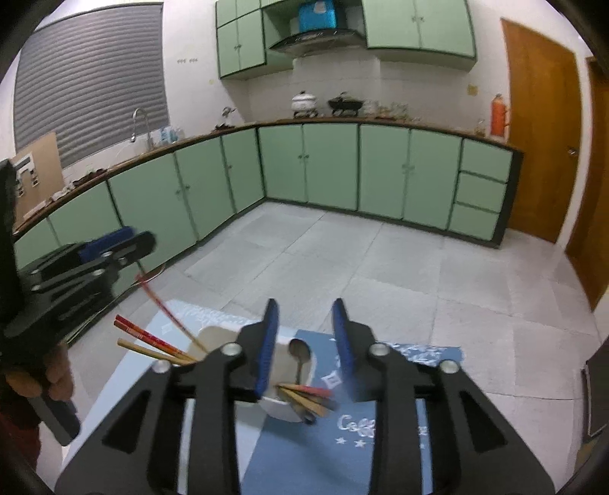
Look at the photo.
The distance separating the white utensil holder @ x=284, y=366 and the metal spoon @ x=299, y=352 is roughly 3 centimetres.
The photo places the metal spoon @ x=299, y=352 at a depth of 23 centimetres.
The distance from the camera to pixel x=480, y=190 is 122 centimetres.
